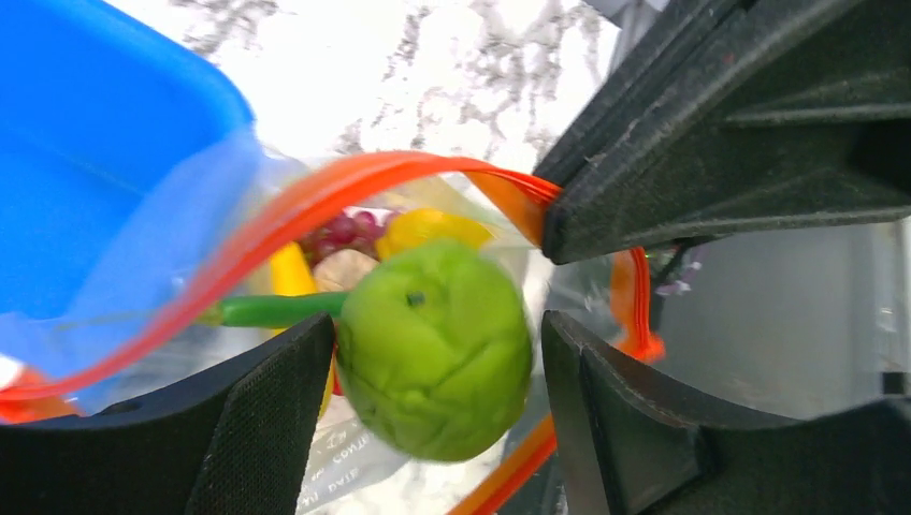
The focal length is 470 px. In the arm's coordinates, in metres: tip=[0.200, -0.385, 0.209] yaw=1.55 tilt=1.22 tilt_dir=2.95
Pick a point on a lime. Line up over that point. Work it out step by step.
Lime: at (435, 349)
Spot straight below the gripper: (436, 321)
Error right in the image ≈ -0.010 m
Error up in the image ≈ -0.011 m
Image right, in the arm's axes = (cos(yaw), sin(yaw)) = (cos(1.55), sin(1.55)) = (0.021, 1.000)
Image up, in the arm's axes = (-sin(yaw), cos(yaw)) = (-1.000, 0.021)
Move = error right × image right + error up × image up = -0.010 × (0.021, 1.000) + (-0.011) × (-1.000, 0.021) = (0.011, -0.010) m
Goal = tip + move = (0.200, -0.385) + (0.011, -0.010) = (0.211, -0.395) m
Distance to move = √(0.011² + (-0.010)²) = 0.015 m
Lined up to begin with (within 0.02 m)? 0.015 < 0.02, so yes
